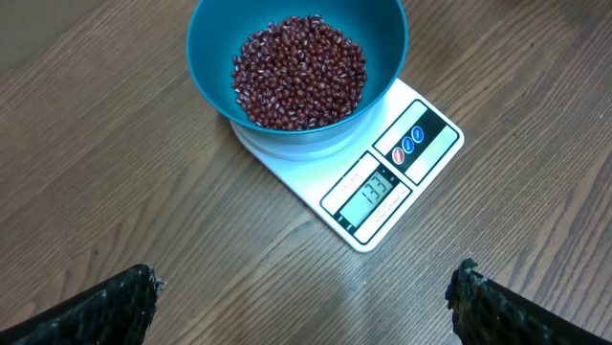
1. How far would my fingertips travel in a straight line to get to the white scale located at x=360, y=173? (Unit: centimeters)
19.5
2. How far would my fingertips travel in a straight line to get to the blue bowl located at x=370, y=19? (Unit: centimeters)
25.0
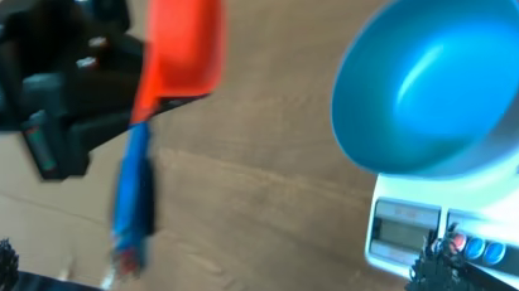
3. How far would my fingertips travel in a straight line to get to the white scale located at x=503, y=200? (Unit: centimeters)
29.5
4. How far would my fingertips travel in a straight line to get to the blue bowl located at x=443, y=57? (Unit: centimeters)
34.8
